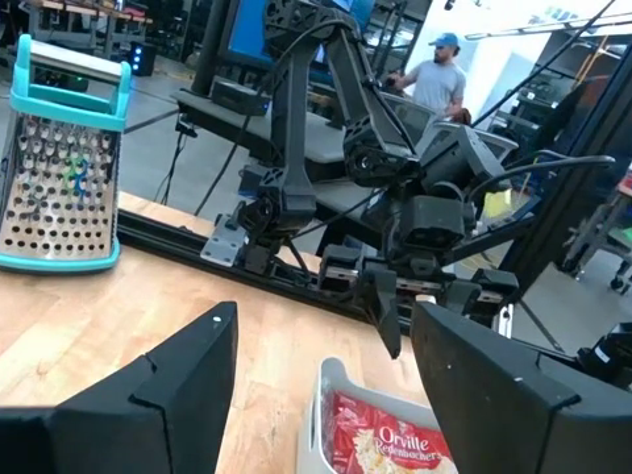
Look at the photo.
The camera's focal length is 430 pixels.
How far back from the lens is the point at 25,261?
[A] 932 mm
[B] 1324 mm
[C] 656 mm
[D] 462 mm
[D]
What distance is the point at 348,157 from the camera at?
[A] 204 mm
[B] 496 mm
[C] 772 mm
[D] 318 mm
[B]
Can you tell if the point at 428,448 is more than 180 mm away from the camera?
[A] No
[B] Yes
[B]
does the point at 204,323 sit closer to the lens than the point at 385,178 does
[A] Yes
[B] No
[A]
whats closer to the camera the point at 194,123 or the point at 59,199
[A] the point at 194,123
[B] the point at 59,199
[B]
